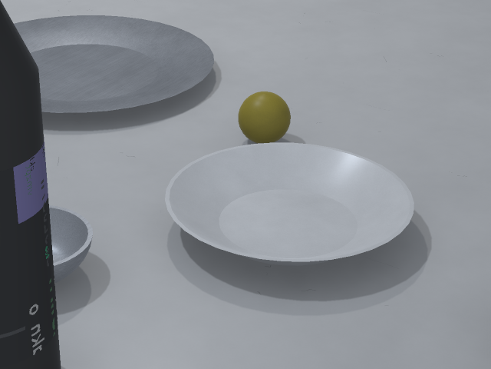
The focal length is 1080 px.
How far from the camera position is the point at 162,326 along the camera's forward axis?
0.654 m

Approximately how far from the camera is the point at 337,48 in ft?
3.557

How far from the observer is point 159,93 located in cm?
93.9

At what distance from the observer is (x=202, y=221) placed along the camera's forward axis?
0.750 meters

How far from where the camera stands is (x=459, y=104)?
96.4 cm

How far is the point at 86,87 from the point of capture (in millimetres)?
971

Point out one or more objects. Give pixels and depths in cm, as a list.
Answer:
- plate [289,202]: 78.7 cm

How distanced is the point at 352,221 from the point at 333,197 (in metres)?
0.036

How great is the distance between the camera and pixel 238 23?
114.4 centimetres

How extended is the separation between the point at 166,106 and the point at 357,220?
253mm

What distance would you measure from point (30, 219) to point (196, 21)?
0.647 metres

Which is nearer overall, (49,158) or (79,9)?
(49,158)

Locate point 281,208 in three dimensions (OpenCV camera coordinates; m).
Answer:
(0.026, 0.017, 0.779)

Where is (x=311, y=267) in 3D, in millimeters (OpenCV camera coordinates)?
(44, 55, 717)

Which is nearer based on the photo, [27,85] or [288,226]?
[27,85]

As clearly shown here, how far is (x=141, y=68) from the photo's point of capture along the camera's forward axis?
3.325 ft

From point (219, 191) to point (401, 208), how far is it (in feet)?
0.442

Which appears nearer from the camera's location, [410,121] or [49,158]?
[49,158]
